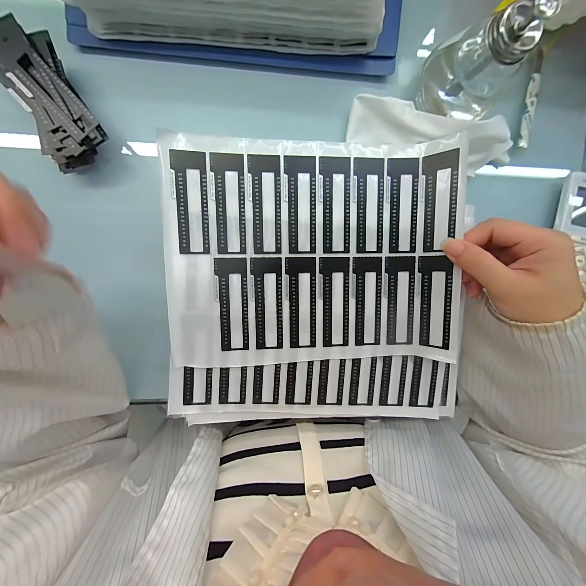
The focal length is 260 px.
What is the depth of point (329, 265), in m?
0.213
